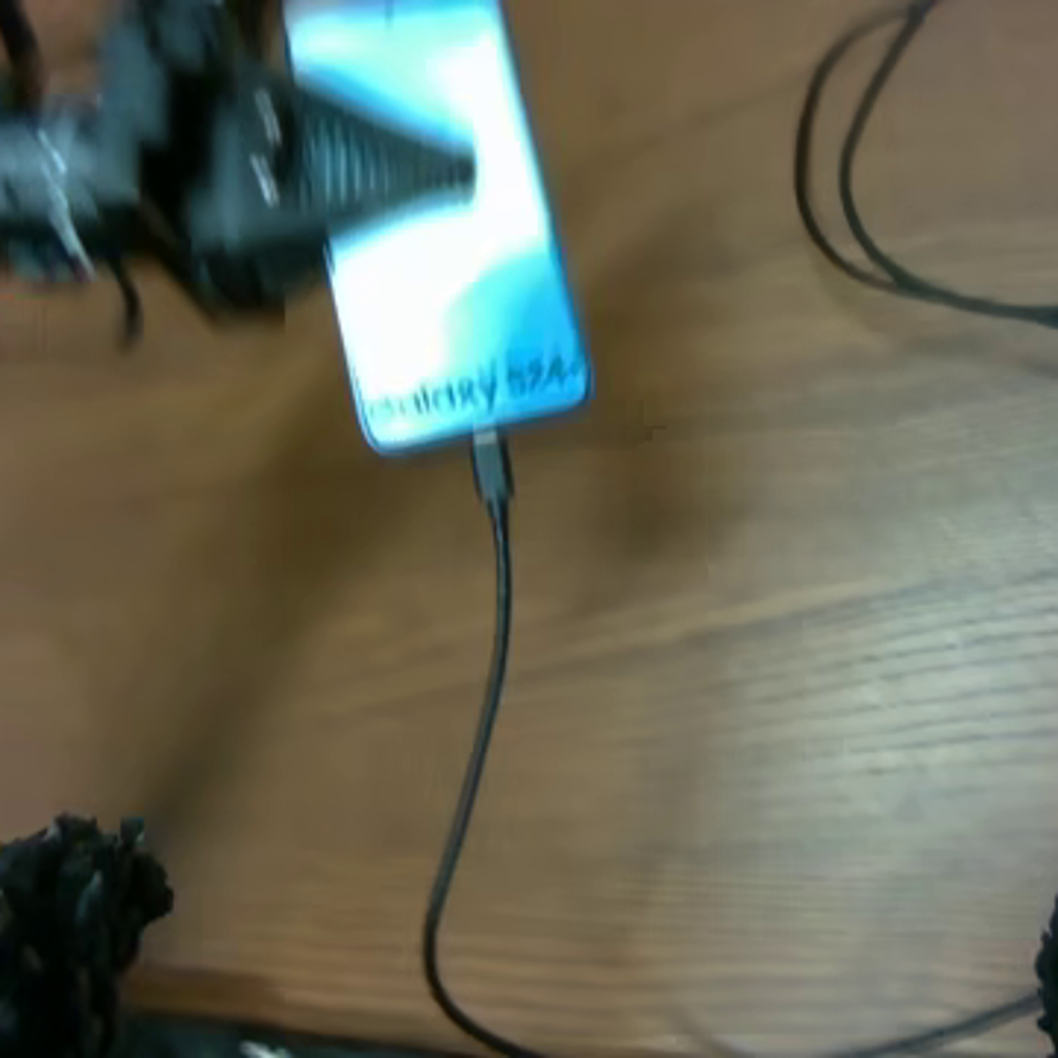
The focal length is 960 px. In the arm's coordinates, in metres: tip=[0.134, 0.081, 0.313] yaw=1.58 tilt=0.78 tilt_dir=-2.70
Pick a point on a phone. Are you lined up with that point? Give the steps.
Phone: pixel (459, 333)
Where the gripper would land if lowered vertically: (917, 805)
Offset right in the picture ≈ -0.119 m
Offset up in the picture ≈ 0.153 m
Picture right, in the arm's axes = (cos(yaw), sin(yaw)) = (cos(1.58), sin(1.58)) = (-0.009, 1.000)
Picture up, in the arm's axes = (-sin(yaw), cos(yaw)) = (-1.000, -0.009)
Move = offset right × picture right + offset up × picture up = -0.119 × (-0.009, 1.000) + 0.153 × (-1.000, -0.009) = (-0.152, -0.120) m
Target = tip + move = (0.134, 0.081) + (-0.152, -0.120) = (-0.018, -0.039) m
Length of the move = √((-0.152)² + (-0.120)²) = 0.194 m
Lined up (within 0.02 m)? 0.194 ≥ 0.02, so no
